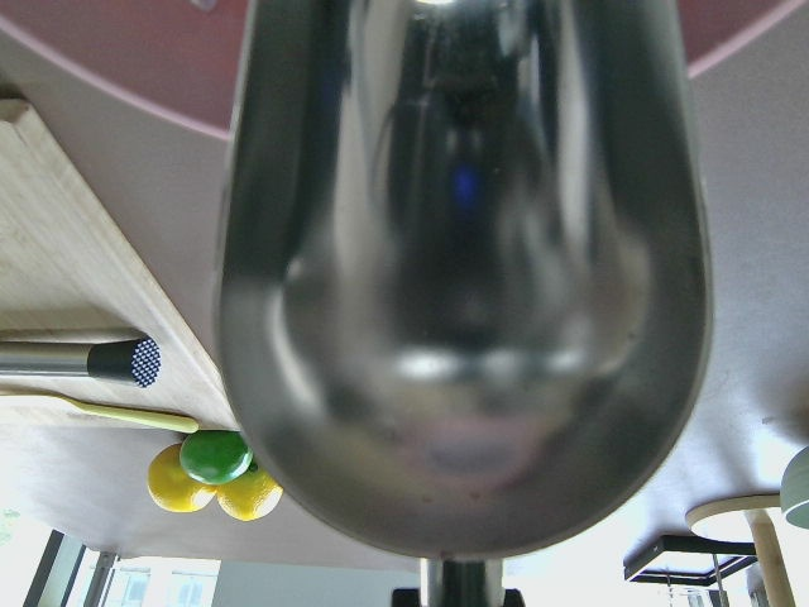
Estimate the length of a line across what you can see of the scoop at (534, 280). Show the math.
Physical size ≈ 8.6 cm
Edges: (223, 280), (707, 280)
Size in the image = 707 - 223 = 484 px
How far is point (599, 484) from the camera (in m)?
0.098
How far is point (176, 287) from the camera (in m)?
0.364
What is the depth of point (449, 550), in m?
0.095
